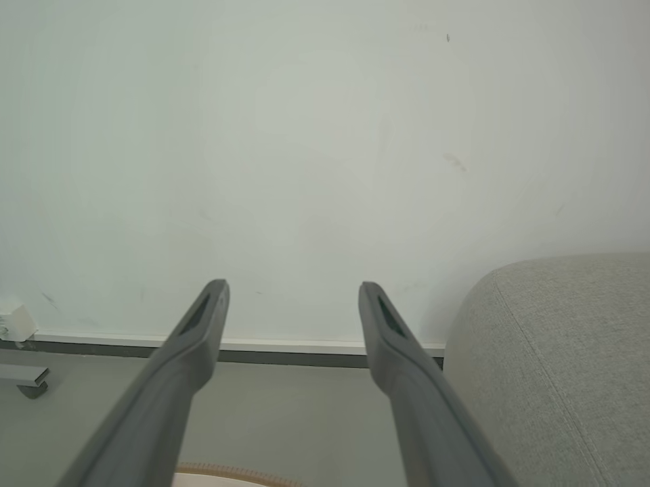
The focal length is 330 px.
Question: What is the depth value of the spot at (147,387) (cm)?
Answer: 6.5

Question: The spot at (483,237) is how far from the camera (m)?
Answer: 0.572

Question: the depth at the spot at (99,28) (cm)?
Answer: 48.5

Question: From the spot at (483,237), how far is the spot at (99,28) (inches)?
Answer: 27.4

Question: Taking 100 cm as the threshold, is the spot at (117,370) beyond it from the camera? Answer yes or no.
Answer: no

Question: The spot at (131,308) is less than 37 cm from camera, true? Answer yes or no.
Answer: no

